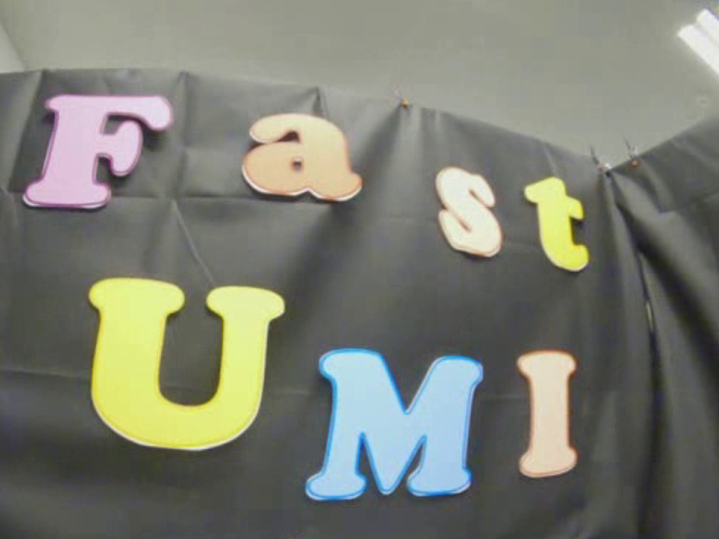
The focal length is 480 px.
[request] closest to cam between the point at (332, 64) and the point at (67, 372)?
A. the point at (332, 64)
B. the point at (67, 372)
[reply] B. the point at (67, 372)
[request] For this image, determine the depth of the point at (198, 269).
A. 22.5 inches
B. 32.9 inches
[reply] B. 32.9 inches
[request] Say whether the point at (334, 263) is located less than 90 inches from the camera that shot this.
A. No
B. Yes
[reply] B. Yes
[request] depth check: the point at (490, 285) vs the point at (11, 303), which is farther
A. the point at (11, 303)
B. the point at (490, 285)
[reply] B. the point at (490, 285)
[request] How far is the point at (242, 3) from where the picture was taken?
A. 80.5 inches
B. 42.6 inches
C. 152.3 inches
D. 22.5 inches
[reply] A. 80.5 inches
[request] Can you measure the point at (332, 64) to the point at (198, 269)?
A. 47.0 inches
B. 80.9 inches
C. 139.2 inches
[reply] B. 80.9 inches
